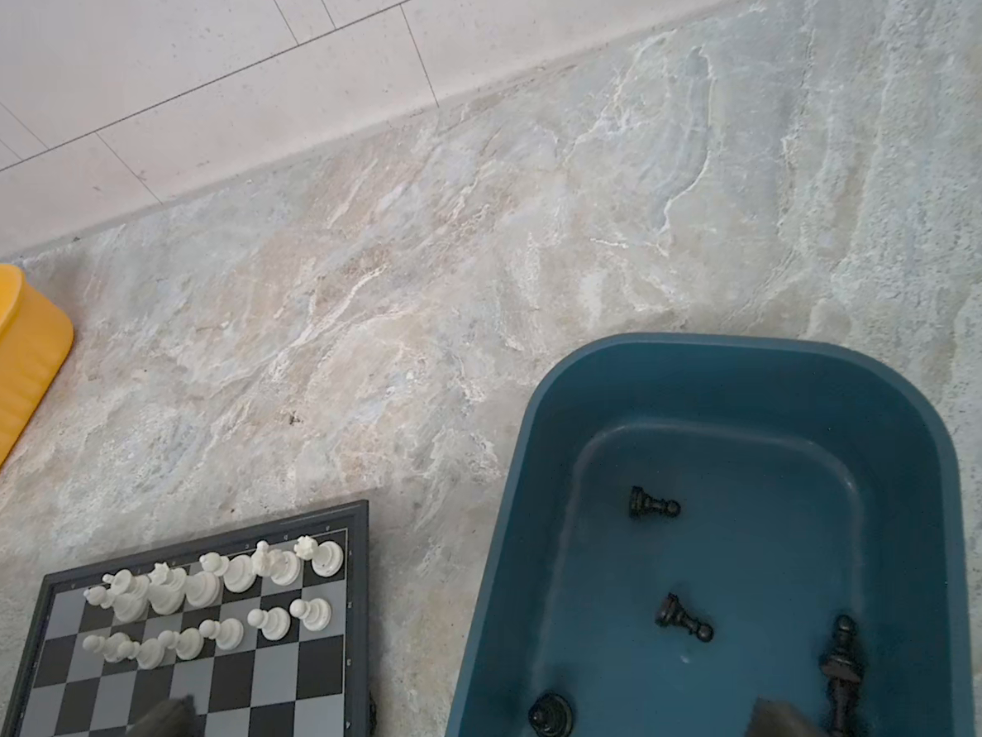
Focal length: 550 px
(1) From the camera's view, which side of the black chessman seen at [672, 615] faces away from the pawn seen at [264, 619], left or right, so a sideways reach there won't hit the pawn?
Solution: Right.
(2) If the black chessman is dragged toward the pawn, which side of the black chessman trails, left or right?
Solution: Right.
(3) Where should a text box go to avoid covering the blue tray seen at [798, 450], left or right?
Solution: Left.
